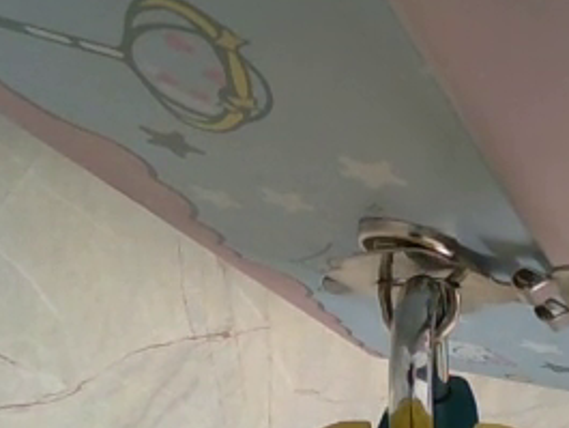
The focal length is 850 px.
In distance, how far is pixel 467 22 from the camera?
5.1 centimetres

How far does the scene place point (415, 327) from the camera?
0.09 metres

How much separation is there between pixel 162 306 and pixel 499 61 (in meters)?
0.12

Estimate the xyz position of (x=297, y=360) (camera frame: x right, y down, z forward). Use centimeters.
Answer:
(0.4, 3.5, 20.7)

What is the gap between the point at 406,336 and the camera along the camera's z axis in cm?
8.6

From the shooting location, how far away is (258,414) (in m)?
0.20

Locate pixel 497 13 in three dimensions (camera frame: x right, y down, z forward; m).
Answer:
(0.013, -0.012, 0.049)

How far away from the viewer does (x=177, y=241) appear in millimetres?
164

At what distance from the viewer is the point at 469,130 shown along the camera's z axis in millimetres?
64

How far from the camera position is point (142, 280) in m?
0.16

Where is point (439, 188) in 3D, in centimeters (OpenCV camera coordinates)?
(1.4, -0.2, 7.6)

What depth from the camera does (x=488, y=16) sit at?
0.05m

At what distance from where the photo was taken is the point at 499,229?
81 mm
